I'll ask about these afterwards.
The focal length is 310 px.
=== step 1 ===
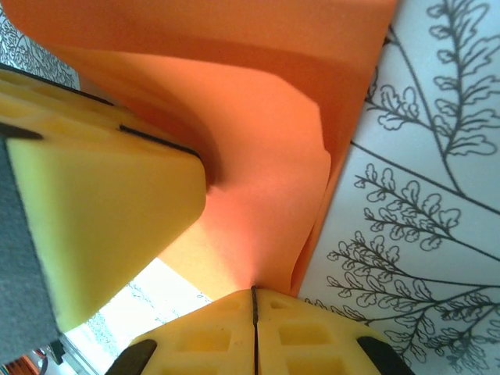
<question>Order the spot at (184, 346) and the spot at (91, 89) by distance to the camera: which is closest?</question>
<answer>The spot at (184, 346) sits closer.</answer>
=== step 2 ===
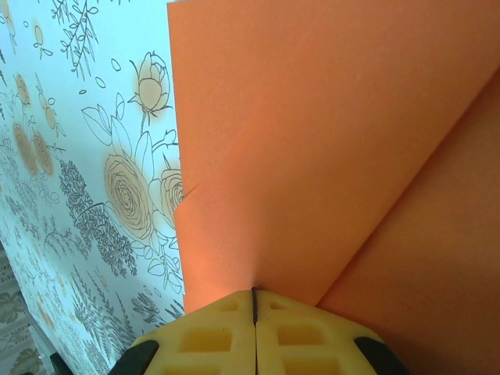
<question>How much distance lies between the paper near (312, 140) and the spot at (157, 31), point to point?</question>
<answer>2.2 inches or so.</answer>
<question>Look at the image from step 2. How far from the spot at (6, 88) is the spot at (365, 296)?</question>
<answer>approx 9.9 inches</answer>
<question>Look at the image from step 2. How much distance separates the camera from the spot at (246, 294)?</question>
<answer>It's 3.3 inches away.</answer>
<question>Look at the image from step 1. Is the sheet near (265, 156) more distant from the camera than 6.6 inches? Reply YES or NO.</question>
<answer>NO</answer>
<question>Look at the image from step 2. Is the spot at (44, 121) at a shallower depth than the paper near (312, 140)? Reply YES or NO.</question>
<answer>NO</answer>
